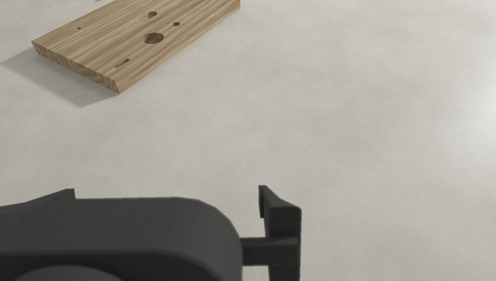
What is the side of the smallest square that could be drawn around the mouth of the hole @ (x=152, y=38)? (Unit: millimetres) 22 mm
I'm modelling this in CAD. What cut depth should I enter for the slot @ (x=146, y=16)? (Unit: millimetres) 5 mm
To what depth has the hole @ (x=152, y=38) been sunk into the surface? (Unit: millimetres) 9 mm
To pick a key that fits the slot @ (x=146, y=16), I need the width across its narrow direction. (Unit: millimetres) 13 mm
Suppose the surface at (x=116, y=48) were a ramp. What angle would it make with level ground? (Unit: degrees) 0 deg
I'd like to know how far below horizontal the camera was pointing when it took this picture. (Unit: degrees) 48 deg
